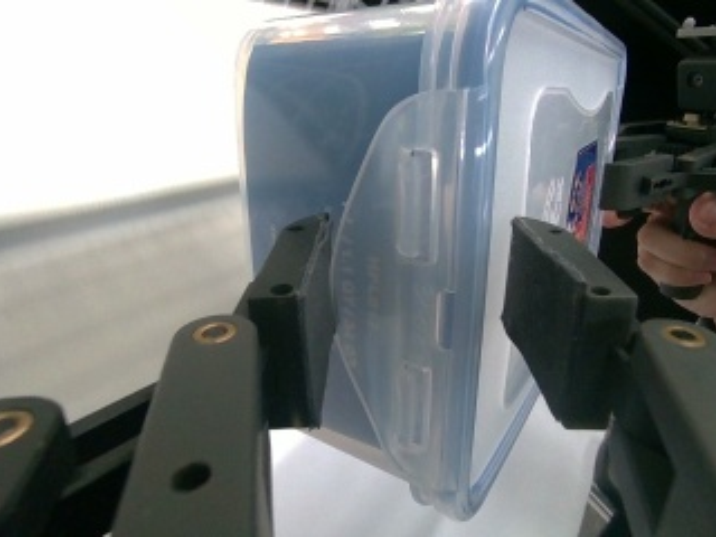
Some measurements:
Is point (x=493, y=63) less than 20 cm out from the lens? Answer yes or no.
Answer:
yes
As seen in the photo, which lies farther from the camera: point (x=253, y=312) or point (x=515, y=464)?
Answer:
point (x=515, y=464)
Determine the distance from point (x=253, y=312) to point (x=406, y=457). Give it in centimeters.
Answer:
9.8
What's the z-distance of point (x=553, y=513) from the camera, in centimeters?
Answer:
42.6
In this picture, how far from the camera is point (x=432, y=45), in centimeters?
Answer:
11.0
